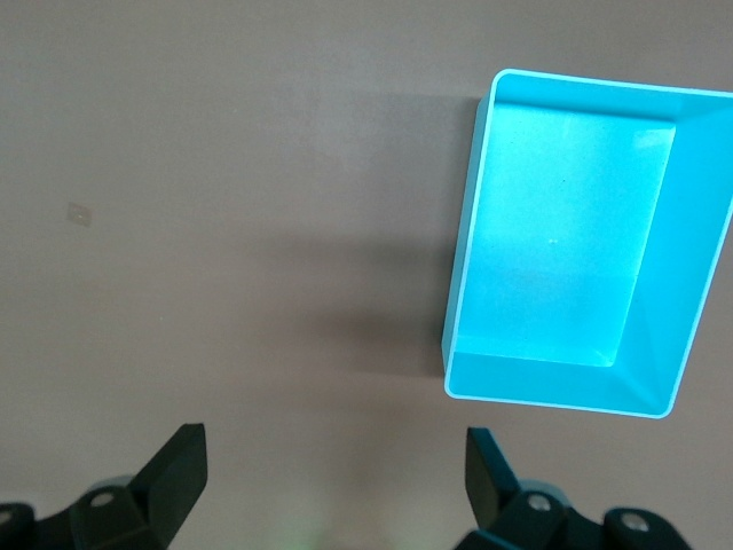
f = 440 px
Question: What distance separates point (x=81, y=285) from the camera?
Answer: Approximately 0.545 m

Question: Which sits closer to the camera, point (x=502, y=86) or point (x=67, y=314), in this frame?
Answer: Point (x=502, y=86)

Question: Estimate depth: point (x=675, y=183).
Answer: Approximately 0.485 m

